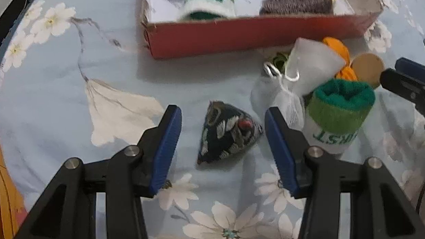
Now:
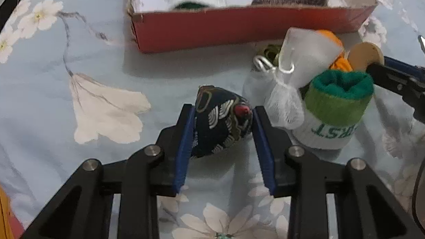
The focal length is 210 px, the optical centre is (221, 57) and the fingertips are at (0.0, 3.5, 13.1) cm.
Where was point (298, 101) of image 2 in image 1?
[299, 108]
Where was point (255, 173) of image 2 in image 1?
[261, 174]
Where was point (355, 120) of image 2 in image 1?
[354, 128]
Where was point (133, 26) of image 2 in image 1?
[146, 34]
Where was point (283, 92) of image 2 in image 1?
[286, 98]
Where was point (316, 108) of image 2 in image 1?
[317, 116]
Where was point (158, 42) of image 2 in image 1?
[170, 49]
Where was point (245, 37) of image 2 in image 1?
[254, 43]
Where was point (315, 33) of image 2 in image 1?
[320, 44]
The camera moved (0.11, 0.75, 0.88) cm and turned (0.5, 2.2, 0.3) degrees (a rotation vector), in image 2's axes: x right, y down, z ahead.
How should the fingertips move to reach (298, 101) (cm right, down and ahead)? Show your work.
In image 1: (299, 108)
Lens distortion: small
Without the rotation = (299, 108) rotated by (-0.5, -2.2, -0.3) degrees = (290, 109)
Shift in x = 290 - 298 = -8 px, too small to triangulate
Depth ≈ 13.4 cm
Right of the camera ≈ 5.3 cm
Down from the camera ≈ 3.0 cm
From the fingertips = (right, down, depth) - fingertips = (5.3, 3.0, 13.4) - (0.0, 3.5, 13.1) = (5.3, -0.5, 0.3) cm
Is that point where the fingertips would close? no
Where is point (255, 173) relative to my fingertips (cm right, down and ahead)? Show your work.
In image 1: (261, 174)
Lens distortion: too large to triangulate
Depth ≈ 12.7 cm
Right of the camera ≈ 2.3 cm
Down from the camera ≈ 8.0 cm
From the fingertips = (right, down, depth) - fingertips = (2.3, 8.0, 12.7) - (0.0, 3.5, 13.1) = (2.3, 4.5, -0.4) cm
Is that point where the fingertips would close? no
